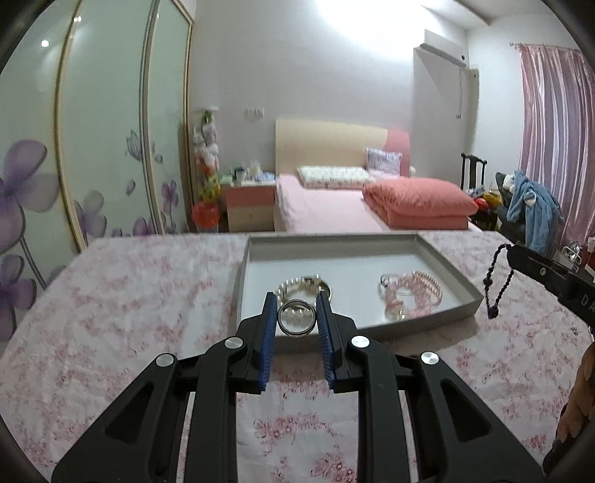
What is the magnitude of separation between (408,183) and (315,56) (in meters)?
1.60

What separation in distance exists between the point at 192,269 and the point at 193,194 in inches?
80.23

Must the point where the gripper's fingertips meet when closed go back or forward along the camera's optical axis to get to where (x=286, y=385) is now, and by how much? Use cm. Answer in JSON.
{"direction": "forward", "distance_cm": 5.3}

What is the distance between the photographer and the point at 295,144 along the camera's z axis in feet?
6.76

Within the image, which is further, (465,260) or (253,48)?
(253,48)

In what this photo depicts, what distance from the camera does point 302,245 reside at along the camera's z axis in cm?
38.8

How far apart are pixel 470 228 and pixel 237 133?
2146 millimetres

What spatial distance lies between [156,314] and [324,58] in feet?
8.09

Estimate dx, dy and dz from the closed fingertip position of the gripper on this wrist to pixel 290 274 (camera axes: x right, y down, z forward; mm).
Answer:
(-9, 15, 212)

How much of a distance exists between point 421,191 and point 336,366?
4.613 ft

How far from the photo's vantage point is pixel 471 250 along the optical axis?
42.2 cm

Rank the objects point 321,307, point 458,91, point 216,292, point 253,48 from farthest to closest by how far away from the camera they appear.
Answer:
point 458,91 → point 253,48 → point 216,292 → point 321,307

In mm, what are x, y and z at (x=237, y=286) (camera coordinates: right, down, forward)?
(-84, 64, 311)

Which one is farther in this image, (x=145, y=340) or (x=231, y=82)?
(x=231, y=82)

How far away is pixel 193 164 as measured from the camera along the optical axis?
194.5cm

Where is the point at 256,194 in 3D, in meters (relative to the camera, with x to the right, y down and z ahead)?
(-0.357, -0.413, 1.956)

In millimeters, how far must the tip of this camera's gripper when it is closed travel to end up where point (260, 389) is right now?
71

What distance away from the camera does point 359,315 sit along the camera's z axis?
0.27 meters

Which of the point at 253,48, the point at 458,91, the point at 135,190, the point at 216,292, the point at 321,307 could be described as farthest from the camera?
the point at 458,91

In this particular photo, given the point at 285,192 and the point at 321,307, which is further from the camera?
the point at 285,192

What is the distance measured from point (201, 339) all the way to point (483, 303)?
0.41 meters

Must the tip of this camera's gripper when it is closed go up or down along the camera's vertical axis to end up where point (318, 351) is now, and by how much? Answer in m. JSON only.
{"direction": "down", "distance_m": 0.080}

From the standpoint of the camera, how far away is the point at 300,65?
1752 millimetres

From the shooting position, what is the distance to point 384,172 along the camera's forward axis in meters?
2.12

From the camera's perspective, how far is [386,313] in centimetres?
26.8

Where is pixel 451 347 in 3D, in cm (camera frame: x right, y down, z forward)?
(18.6, 12.8, 20.8)

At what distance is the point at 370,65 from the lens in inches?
70.85
